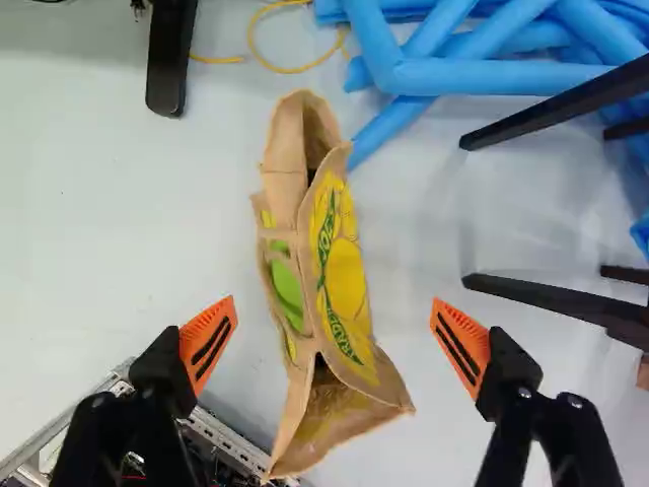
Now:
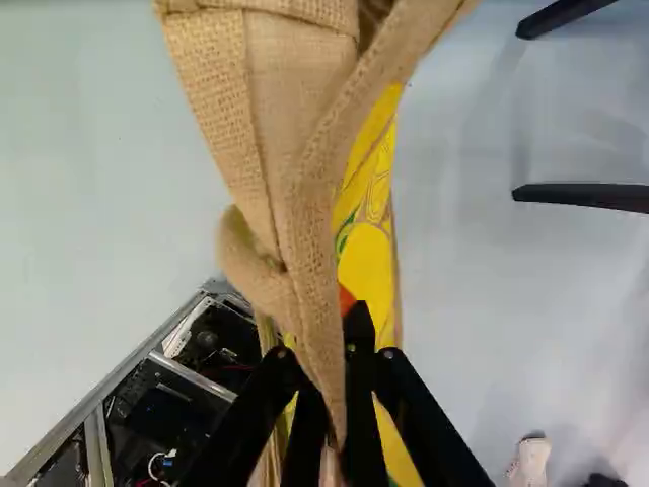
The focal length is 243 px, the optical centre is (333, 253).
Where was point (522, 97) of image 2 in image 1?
[466, 197]
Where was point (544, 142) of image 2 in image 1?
[487, 237]
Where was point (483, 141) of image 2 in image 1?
[433, 231]
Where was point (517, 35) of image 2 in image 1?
[460, 146]
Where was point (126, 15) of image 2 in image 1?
[95, 80]
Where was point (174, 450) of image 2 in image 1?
out of view
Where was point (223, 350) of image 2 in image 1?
[129, 455]
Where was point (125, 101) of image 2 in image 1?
[76, 158]
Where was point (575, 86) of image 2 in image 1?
[511, 191]
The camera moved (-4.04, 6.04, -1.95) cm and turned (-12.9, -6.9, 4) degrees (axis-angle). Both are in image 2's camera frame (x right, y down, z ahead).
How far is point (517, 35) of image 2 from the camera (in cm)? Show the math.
In image 1: (460, 146)
Lens distortion: too large to triangulate
Depth ≈ 50.7 cm
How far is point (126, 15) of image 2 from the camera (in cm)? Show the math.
In image 1: (95, 80)
Lens distortion: too large to triangulate
Depth ≈ 48.5 cm
